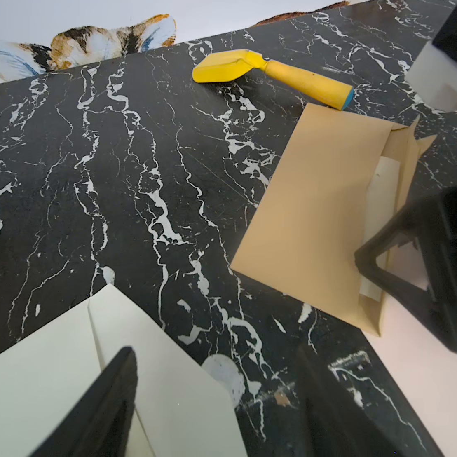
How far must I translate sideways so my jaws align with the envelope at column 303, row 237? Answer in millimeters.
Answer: Roughly 70mm right.
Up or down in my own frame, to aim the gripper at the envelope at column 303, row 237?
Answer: You'd move down.
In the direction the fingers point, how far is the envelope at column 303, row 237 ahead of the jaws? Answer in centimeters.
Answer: 12.7cm more.
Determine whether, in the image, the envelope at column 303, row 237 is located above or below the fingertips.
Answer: In the image, the envelope at column 303, row 237 is above the fingertips.
